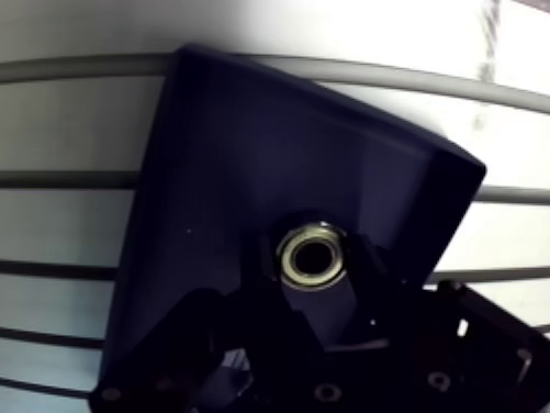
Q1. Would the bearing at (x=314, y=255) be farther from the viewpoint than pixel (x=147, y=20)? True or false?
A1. true

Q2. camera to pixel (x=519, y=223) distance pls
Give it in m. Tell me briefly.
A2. The depth of pixel (x=519, y=223) is 0.205 m.

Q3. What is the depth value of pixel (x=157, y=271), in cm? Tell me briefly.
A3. Looking through the camera, pixel (x=157, y=271) is about 18.9 cm away.

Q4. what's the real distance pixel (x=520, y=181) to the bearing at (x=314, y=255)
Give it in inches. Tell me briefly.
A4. Measured point to point, pixel (x=520, y=181) and the bearing at (x=314, y=255) are 4.6 in apart.

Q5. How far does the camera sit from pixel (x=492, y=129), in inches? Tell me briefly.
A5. Seen from the camera, pixel (x=492, y=129) lies at a depth of 7.0 in.

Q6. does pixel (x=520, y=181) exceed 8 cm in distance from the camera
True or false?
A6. true

